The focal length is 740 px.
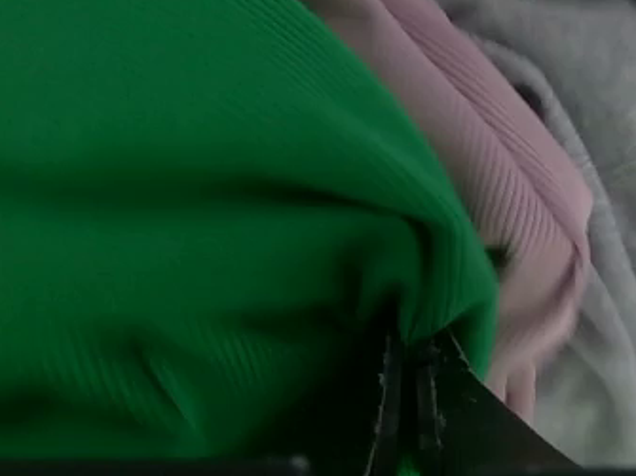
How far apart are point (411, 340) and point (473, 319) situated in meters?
0.014

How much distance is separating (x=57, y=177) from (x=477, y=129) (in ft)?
0.245

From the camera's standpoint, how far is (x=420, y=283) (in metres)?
0.123

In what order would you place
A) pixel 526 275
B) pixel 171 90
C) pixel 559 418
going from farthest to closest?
pixel 559 418 > pixel 526 275 > pixel 171 90

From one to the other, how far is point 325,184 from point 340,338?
0.028 meters

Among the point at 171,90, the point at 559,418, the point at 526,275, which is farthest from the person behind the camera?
the point at 559,418

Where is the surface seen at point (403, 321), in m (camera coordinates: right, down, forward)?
(0.015, 0.014, 0.124)

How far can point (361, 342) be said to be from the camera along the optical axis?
0.122 meters

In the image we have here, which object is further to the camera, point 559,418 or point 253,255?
point 559,418

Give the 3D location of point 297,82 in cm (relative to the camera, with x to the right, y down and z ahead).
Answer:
(-0.3, -2.4, 11.7)

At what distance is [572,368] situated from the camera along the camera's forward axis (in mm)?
183

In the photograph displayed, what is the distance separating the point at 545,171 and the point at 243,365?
0.072 metres

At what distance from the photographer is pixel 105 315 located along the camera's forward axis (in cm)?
12.7

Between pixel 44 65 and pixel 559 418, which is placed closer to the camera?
pixel 44 65

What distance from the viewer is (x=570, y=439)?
0.629ft

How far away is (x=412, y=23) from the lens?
15.1 cm

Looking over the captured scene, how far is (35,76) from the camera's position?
11.9cm

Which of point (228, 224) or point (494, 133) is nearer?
point (228, 224)

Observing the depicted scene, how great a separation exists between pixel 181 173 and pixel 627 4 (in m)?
0.148

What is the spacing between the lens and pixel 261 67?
116 mm

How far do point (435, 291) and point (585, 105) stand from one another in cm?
9.6

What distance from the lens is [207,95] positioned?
0.382 feet

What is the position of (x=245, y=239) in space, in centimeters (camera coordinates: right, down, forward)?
(-1.1, 0.0, 12.3)
